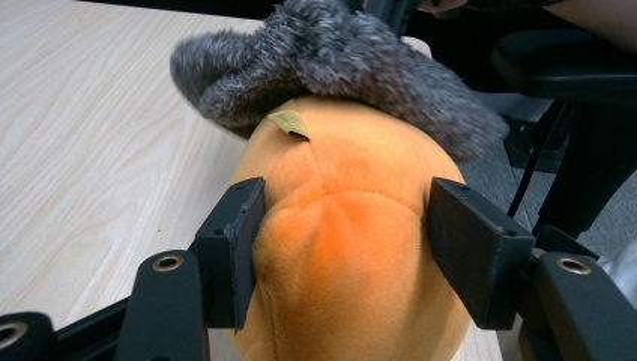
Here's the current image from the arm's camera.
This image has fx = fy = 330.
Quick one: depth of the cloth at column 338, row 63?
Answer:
116 millimetres, roughly.
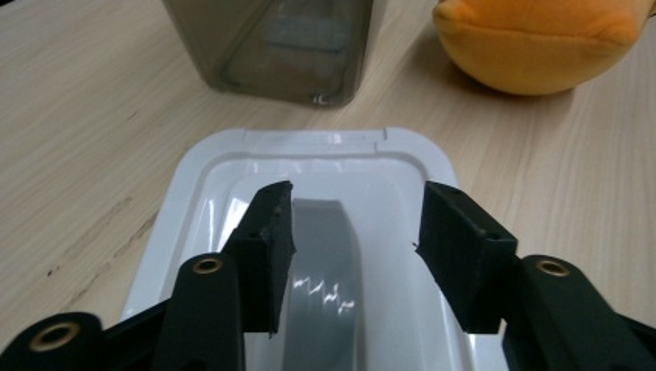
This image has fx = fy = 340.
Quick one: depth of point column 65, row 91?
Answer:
266 millimetres, roughly.
